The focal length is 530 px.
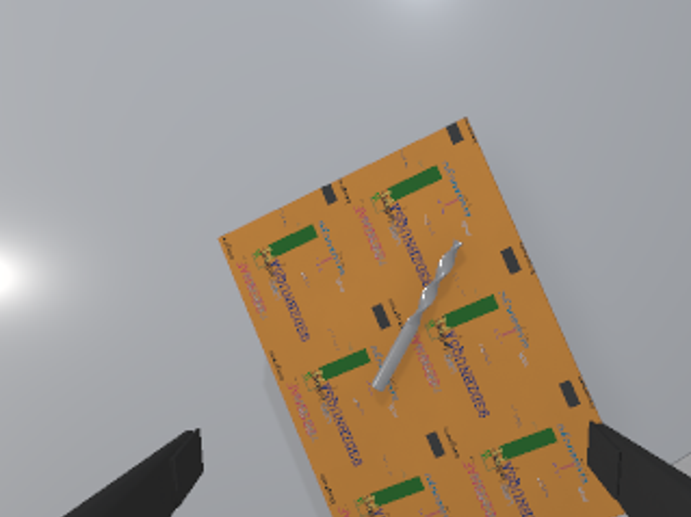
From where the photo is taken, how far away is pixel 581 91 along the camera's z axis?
15.70 inches

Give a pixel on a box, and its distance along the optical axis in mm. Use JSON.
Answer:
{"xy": [458, 388], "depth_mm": 317}

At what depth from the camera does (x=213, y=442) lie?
461 millimetres

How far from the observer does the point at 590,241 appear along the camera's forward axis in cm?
39.0

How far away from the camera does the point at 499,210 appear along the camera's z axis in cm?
31.7

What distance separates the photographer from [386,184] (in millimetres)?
336

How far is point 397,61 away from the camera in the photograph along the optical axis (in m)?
0.44

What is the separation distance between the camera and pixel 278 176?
45.8 centimetres
